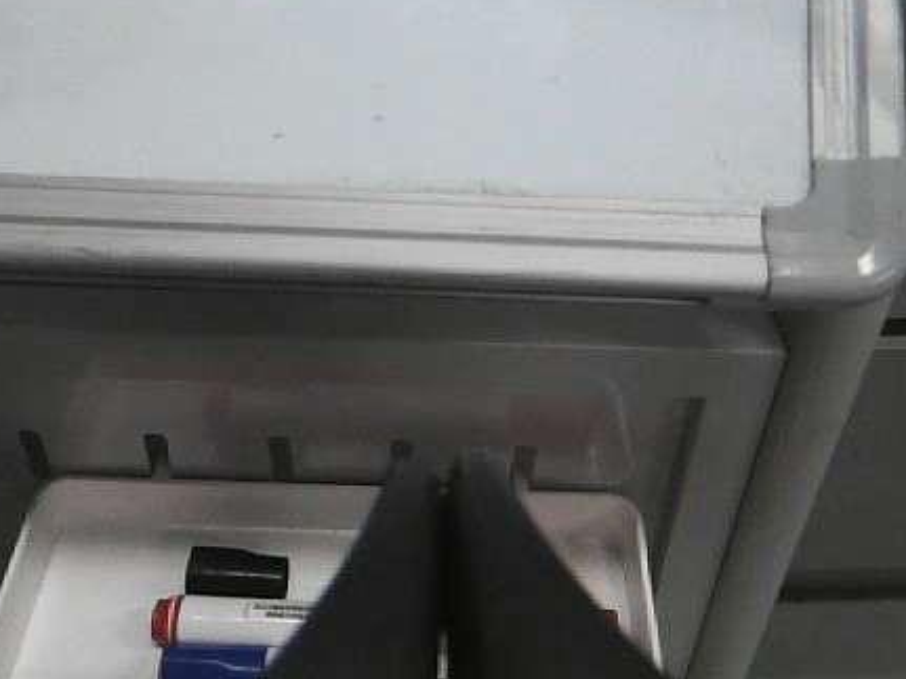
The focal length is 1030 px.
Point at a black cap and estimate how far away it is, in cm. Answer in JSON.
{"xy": [238, 572], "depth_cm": 33.5}
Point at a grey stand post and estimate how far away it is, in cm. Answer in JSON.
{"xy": [816, 469], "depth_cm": 31.3}
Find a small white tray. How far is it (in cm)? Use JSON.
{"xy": [83, 509], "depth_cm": 34.5}
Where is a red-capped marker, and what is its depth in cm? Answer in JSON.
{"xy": [238, 621], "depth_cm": 32.3}
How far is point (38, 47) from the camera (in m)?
0.230
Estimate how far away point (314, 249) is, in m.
0.222
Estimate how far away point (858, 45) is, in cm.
22.7
